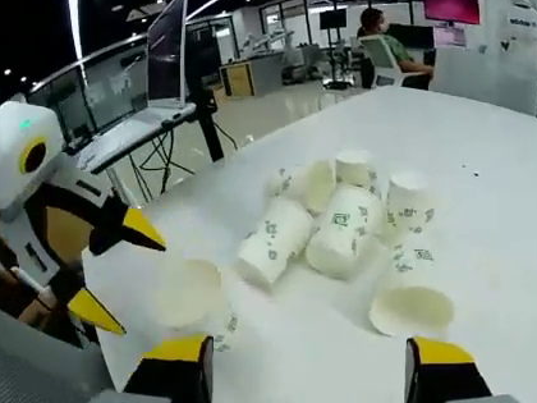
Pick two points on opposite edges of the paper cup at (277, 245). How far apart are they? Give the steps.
Real size ≈ 4.9 cm
Opposite edges: (255, 230), (293, 256)
Size in pixels = √((293 − 255)² + (256 − 230)²) = 46 px
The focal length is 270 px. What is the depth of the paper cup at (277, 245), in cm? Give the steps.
Distance from the camera = focal length × real size / size in pixels = 270 × 4.9 / 46 = 28.8 cm
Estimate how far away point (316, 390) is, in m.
0.190
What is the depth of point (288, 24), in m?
4.929
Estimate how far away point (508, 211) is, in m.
0.325
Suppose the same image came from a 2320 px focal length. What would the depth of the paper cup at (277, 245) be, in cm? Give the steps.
Distance from the camera = focal length × real size / size in pixels = 2320 × 4.9 / 46 = 247.1 cm
